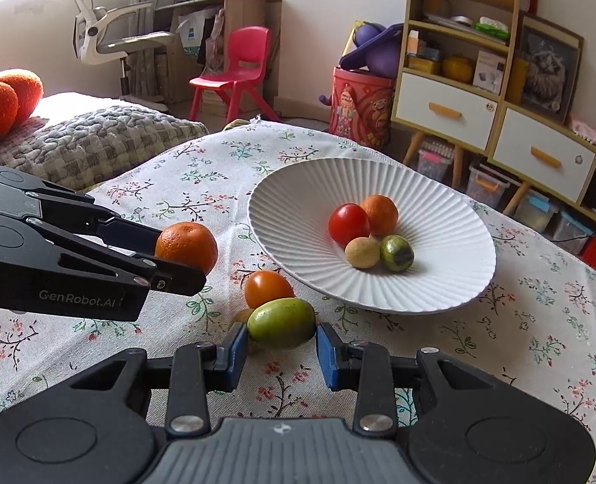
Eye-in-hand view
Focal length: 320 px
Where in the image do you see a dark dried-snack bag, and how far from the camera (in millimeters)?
Not in this picture
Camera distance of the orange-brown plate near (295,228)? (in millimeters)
Orange-brown plate not found
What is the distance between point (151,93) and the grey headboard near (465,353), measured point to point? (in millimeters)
Not in this picture
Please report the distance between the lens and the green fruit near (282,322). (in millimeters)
134
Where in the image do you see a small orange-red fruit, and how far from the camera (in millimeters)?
(269,288), 202 millimeters
